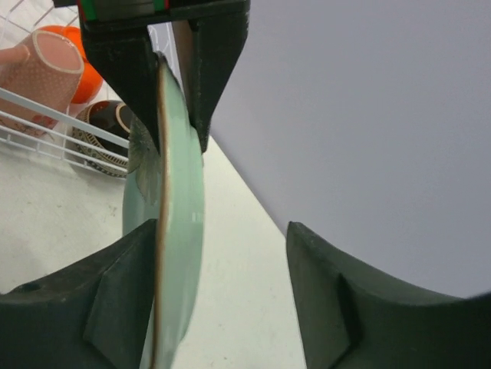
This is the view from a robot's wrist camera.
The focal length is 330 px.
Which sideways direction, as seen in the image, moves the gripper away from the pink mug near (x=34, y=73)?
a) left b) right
b)

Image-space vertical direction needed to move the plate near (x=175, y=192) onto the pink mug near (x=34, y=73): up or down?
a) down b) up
b)

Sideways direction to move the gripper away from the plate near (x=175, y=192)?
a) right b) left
a)

